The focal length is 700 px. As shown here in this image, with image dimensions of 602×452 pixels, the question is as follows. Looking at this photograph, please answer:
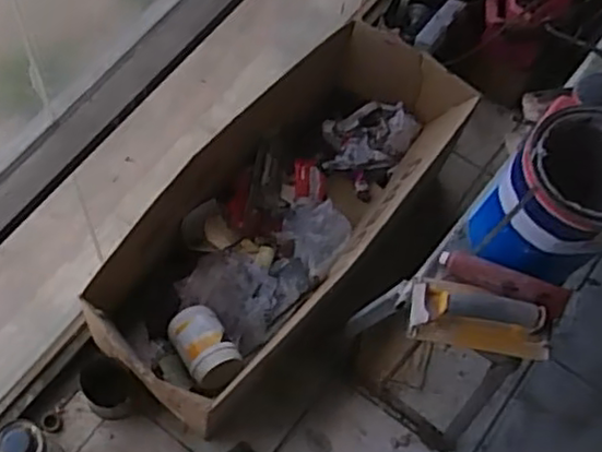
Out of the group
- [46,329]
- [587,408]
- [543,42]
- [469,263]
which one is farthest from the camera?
[543,42]

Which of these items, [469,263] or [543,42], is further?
[543,42]

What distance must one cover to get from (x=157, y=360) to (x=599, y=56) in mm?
921

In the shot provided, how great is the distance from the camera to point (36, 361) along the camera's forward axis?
129.0 cm

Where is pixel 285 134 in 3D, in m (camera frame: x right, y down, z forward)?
(-0.040, -0.190, 1.516)

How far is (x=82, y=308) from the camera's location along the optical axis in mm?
1290

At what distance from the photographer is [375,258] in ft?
5.46

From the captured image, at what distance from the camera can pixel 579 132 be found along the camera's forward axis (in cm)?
96.6

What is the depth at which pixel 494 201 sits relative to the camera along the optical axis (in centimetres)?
100.6

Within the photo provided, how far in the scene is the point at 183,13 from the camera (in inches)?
39.23

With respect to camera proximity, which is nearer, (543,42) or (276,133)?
(276,133)

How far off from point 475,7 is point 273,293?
0.82m

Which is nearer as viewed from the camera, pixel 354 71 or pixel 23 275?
pixel 354 71

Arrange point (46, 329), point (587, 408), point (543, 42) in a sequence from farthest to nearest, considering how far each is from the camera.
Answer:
point (543, 42), point (587, 408), point (46, 329)

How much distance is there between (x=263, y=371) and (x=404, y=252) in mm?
488

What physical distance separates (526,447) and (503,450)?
0.05 meters

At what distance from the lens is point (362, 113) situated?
4.984ft

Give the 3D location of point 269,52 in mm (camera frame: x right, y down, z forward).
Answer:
(-89, -429, 1805)

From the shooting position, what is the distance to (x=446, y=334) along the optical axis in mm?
993

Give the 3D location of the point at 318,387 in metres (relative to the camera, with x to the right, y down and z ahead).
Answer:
(0.031, 0.320, 1.377)

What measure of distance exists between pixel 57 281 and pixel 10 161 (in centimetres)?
55.4

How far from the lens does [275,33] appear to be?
1.88 meters

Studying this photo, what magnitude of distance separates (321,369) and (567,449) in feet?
1.63
